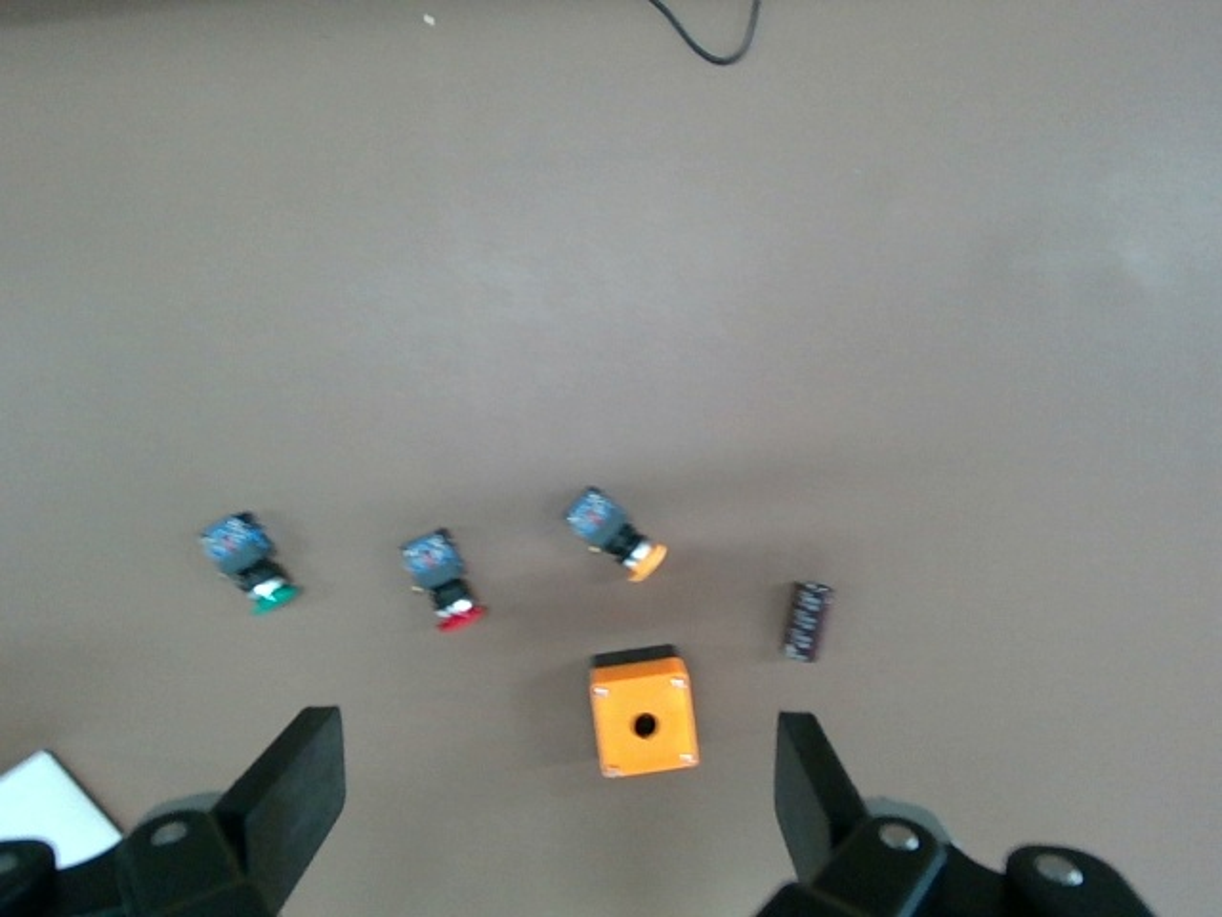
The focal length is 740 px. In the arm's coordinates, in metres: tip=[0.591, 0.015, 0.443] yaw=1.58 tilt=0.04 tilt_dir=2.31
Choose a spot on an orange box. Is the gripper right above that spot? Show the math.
Orange box: pixel (638, 686)
Spot straight below the gripper: (579, 488)
Error right in the picture ≈ 0.042 m
Error up in the picture ≈ -0.147 m
Picture right, in the arm's axes = (cos(yaw), sin(yaw)) = (cos(1.58), sin(1.58)) = (-0.009, 1.000)
Picture up, in the arm's axes = (-sin(yaw), cos(yaw)) = (-1.000, -0.009)
Move = error right × picture right + error up × picture up = 0.042 × (-0.009, 1.000) + (-0.147) × (-1.000, -0.009) = (0.147, 0.043) m
Target = tip + move = (0.591, 0.015) + (0.147, 0.043) = (0.738, 0.058) m
Length of the move = √(0.147² + 0.043²) = 0.153 m
Lined up (within 0.02 m)? 0.153 ≥ 0.02, so no
